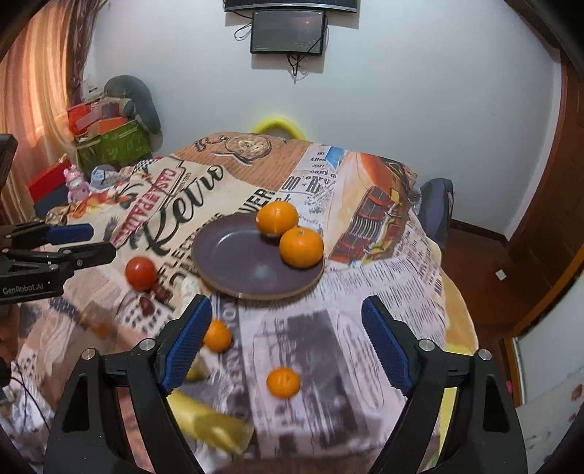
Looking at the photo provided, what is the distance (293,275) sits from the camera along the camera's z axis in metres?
0.312

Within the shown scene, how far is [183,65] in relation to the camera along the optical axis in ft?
3.290

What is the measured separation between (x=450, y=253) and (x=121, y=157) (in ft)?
7.555

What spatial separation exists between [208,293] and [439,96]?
1479 millimetres

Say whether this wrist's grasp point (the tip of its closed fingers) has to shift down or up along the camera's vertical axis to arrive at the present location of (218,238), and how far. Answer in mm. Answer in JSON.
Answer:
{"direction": "up", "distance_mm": 42}

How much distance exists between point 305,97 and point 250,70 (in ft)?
1.200

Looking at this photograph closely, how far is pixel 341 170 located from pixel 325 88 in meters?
0.861

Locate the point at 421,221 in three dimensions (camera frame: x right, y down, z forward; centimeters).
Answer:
(82.3, -11.9, 119.0)

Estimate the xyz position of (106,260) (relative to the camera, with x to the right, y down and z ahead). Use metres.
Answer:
(-0.146, 0.016, 0.141)

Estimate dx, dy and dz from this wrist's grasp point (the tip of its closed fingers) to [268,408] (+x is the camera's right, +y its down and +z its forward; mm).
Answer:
(-18, 131, 52)

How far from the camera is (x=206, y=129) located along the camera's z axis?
130.4 cm

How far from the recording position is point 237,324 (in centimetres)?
25.0

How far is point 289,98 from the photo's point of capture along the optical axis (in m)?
1.116

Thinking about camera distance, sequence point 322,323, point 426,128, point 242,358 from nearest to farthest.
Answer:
point 242,358 → point 322,323 → point 426,128

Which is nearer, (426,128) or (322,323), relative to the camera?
(322,323)

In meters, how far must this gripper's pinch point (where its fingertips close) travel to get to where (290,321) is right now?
0.146

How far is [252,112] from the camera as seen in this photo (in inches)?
47.27

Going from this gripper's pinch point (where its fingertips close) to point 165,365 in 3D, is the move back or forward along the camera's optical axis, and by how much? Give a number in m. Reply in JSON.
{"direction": "back", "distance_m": 0.068}

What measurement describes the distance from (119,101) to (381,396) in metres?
1.849

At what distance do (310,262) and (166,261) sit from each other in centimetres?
21.7

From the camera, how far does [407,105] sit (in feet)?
3.236

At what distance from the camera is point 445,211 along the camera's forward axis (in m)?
1.106

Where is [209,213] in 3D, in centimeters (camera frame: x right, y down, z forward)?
(-14.5, -5.3, 41.2)

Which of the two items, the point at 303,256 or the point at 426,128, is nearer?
the point at 303,256

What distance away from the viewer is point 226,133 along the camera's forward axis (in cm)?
61.8

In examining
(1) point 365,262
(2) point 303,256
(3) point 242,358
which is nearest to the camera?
(3) point 242,358

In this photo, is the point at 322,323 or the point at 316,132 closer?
the point at 322,323
